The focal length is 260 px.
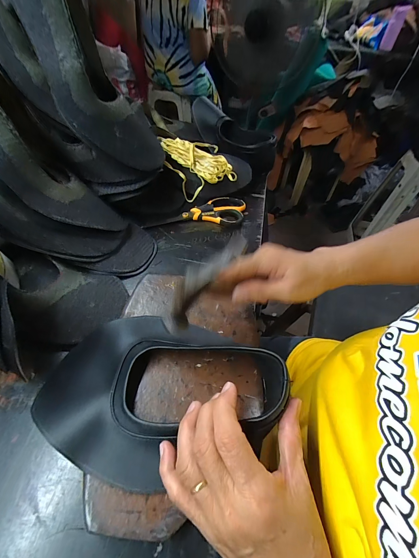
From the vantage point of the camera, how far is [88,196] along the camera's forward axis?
1.289ft

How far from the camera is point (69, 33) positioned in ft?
1.02

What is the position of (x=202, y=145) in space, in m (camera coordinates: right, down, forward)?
(-0.013, -0.272, 0.530)

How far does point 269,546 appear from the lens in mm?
162

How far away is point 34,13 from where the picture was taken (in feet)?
0.98

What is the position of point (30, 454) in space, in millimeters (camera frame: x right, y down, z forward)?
(-173, 169, 253)

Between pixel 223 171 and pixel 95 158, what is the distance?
0.750 feet

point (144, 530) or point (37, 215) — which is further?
point (37, 215)

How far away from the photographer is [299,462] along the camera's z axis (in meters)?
0.20

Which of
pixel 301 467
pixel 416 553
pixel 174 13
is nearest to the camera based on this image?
pixel 416 553

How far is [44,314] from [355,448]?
1.128 ft

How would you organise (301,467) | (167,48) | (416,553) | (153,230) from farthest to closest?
(167,48), (153,230), (301,467), (416,553)

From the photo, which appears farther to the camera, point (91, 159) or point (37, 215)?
point (91, 159)

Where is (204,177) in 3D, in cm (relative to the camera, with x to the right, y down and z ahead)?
(-1.0, -19.3, 49.3)

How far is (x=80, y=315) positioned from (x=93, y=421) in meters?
0.13

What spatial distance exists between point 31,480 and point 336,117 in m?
1.59

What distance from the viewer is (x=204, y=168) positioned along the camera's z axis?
0.49 meters

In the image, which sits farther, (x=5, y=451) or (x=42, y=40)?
(x=42, y=40)

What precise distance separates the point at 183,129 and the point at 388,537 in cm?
74.1

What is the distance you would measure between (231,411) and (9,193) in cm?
35.3

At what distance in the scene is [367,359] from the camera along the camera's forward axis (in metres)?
0.25

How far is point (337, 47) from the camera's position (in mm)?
1430

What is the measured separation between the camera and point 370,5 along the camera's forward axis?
142.6 cm
